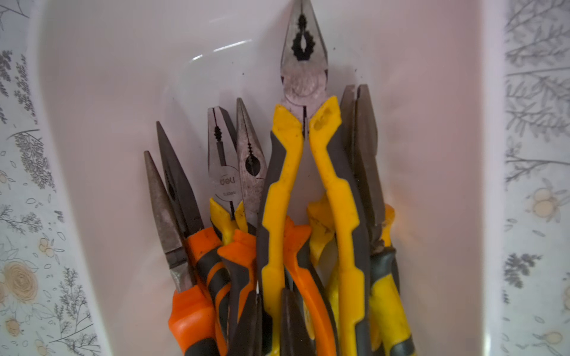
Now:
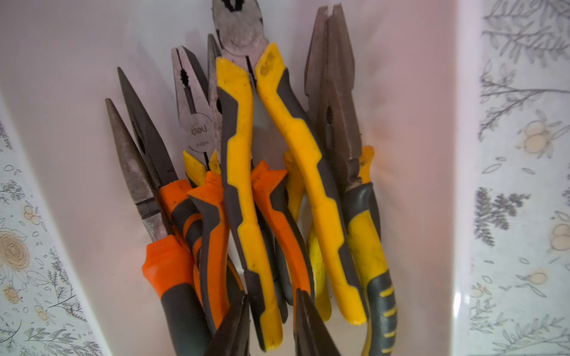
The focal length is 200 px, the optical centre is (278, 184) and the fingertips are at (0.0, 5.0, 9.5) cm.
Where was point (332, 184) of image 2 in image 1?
[366, 253]
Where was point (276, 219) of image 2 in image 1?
[301, 276]
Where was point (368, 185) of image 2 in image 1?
[391, 250]
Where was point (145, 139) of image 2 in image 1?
[176, 188]
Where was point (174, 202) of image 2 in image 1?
[200, 252]
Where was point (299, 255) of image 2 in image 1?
[323, 313]
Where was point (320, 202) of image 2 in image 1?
[347, 268]
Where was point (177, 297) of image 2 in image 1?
[200, 352]
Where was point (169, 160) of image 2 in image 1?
[196, 207]
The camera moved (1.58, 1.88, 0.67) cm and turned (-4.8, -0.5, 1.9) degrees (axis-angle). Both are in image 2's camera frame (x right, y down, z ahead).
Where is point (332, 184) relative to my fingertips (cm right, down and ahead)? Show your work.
Match in image 1: (366, 253)
Lens distortion: small, but non-square pixels can throw off triangulation
Estimated depth ≈ 8.8 cm
Right of the camera = (x − centre x) × depth ÷ focal length = (332 − 278) × 8.8 ÷ 200 = 2.4 cm
Down from the camera = (y − centre y) × depth ÷ focal length = (184 − 184) × 8.8 ÷ 200 = 0.0 cm
From the fingertips = (right, down, depth) − fingertips = (2.4, 0.0, 8.8) − (0.0, 5.0, 9.5) = (2.4, -5.0, -0.7) cm
Between the fingers? no
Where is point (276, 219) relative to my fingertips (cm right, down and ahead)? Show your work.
Match in image 1: (301, 276)
Lens distortion: small, but non-square pixels can throw off triangulation
Estimated depth ≈ 9.7 cm
Right of the camera = (x − centre x) × depth ÷ focal length = (276 − 278) × 9.7 ÷ 200 = -0.1 cm
Down from the camera = (y − centre y) × depth ÷ focal length = (219 − 184) × 9.7 ÷ 200 = 1.7 cm
From the fingertips = (right, down, depth) − fingertips = (-0.1, 1.7, 9.7) − (0.0, 5.0, 9.5) = (-0.1, -3.3, 0.2) cm
Between the fingers? no
